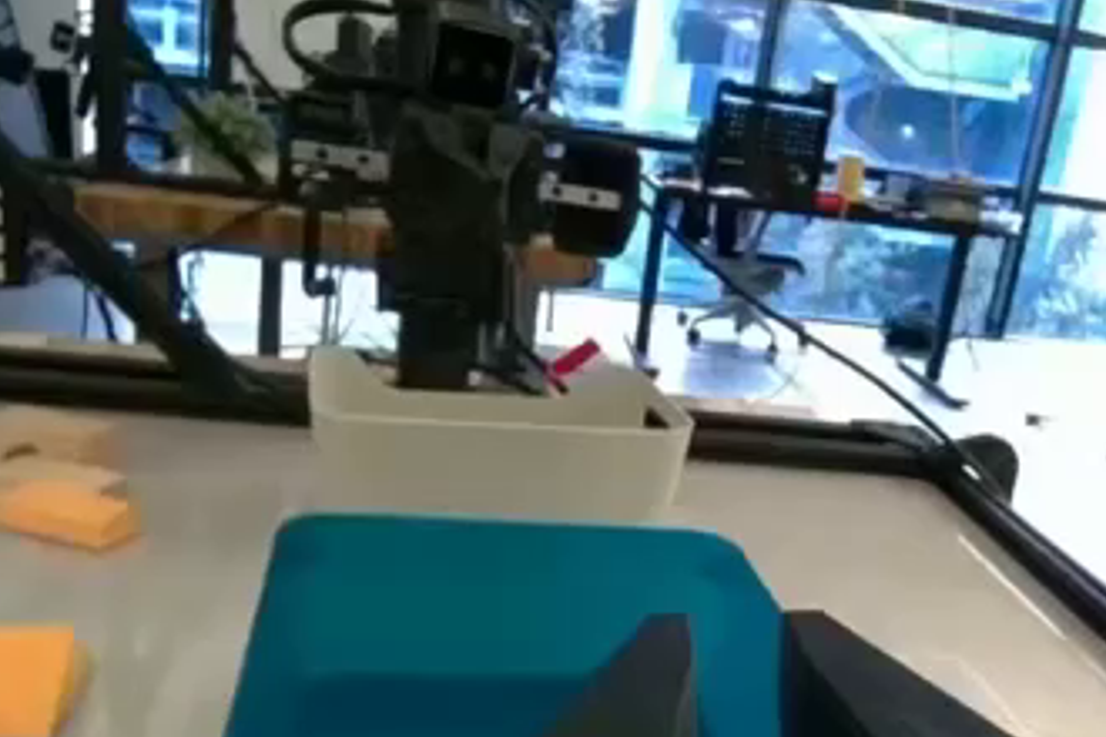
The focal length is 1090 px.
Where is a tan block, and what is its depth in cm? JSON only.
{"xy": [48, 510], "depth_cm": 52.6}
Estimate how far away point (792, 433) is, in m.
0.835
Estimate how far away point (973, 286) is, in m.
4.796
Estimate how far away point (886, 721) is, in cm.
8.0
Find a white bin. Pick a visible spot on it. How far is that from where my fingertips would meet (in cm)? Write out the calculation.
Where the fingertips would meet: at (762, 667), depth ≈ 10.9 cm
White bin: at (571, 457), depth ≈ 53.9 cm
Ahead = object depth - fingertip depth = 53.9 - 10.9 = 43.0 cm
Right of the fingertips ≈ -5.3 cm
Down from the fingertips ≈ -3.1 cm
Distance = sqrt(ahead^2 + right^2 + down^2) = sqrt(43.0^2 + (-5.3)^2 + (-3.1)^2) = 43.4 cm
